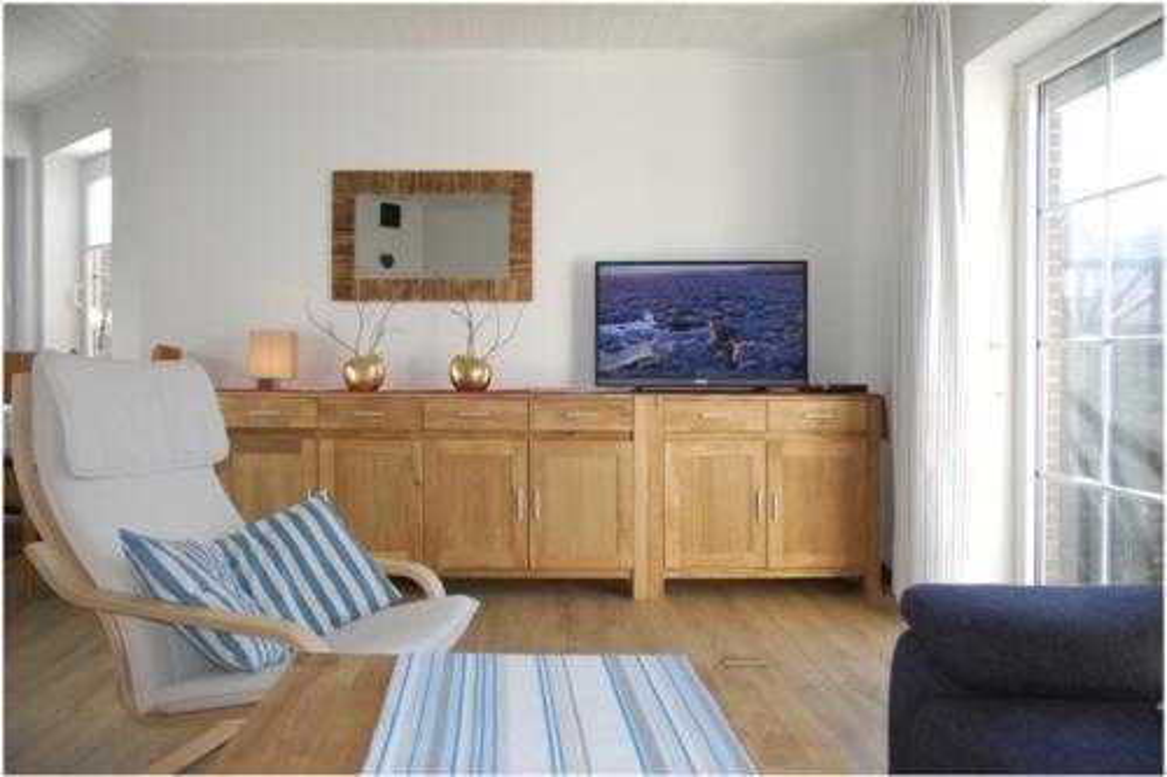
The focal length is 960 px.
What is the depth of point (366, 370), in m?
4.19
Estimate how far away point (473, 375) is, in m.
4.23
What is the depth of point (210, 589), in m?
1.94
